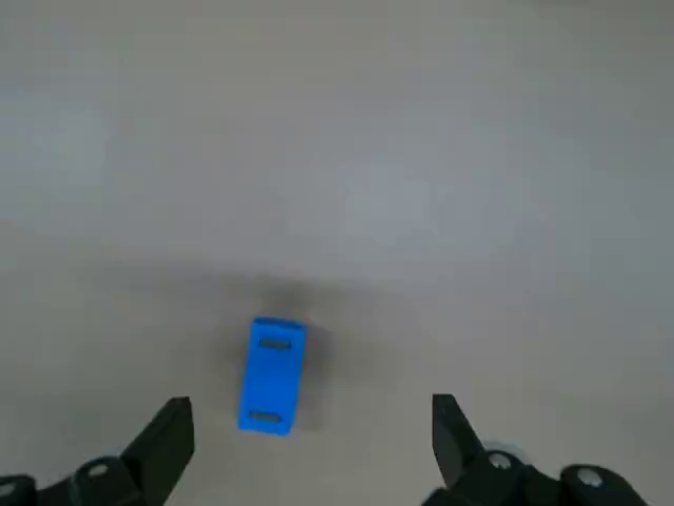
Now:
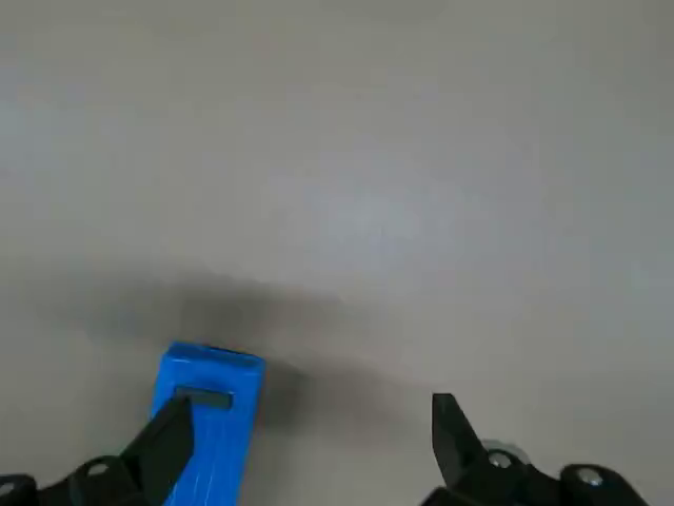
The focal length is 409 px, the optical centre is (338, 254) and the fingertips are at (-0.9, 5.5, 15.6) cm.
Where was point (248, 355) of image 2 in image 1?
[299, 323]
